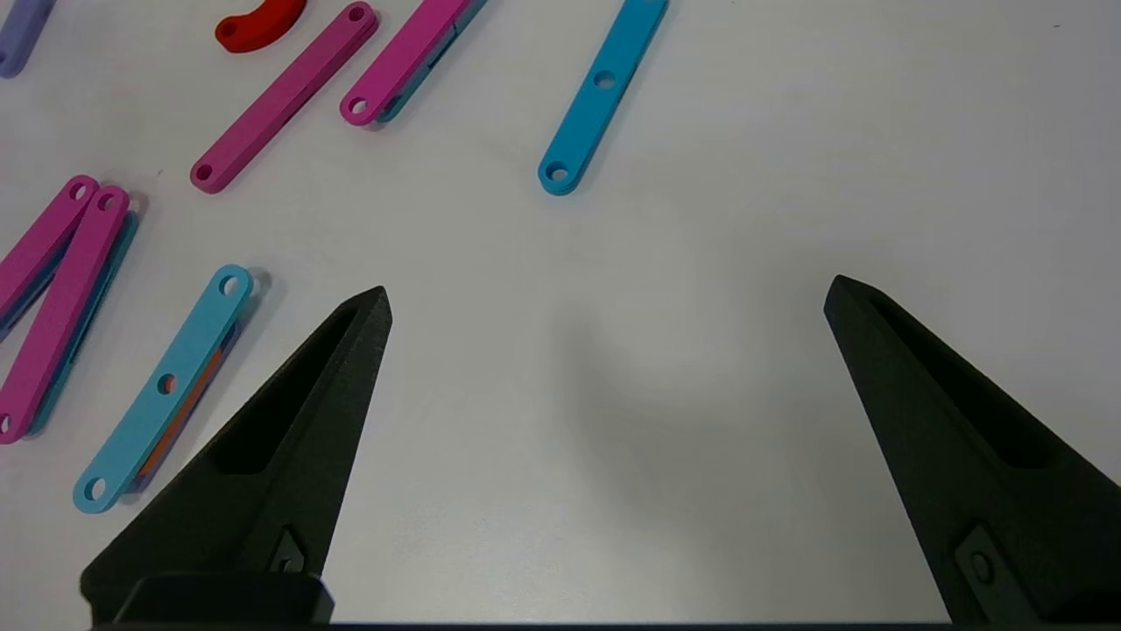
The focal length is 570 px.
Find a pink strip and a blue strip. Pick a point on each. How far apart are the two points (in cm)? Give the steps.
Pink strip: at (352, 27), depth ~ 29.0 cm
Blue strip: at (134, 439), depth ~ 24.1 cm
Offset across the image ~ 21.4 cm
Depth offset = 29.0 - 24.1 = 4.9 cm
Distance = sqrt(offset across the image**2 + depth offset**2) = sqrt(21.4**2 + 4.9**2) = 22.0 cm
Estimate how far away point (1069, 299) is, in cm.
20.7
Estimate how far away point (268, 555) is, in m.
0.072
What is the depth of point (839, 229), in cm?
22.9
